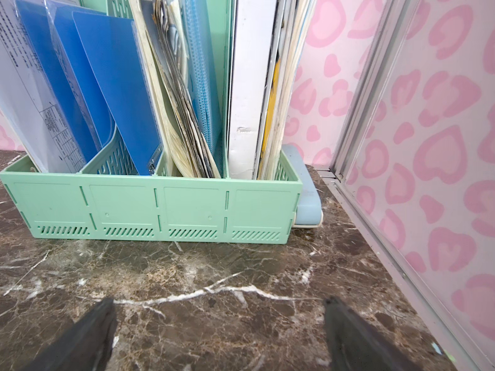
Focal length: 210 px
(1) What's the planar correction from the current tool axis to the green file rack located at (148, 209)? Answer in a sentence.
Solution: Move the gripper 8.5 cm to the left and 4.4 cm down.
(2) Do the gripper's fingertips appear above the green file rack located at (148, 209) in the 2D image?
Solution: No.
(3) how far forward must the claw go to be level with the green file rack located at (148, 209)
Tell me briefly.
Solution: 15.0 cm or so.
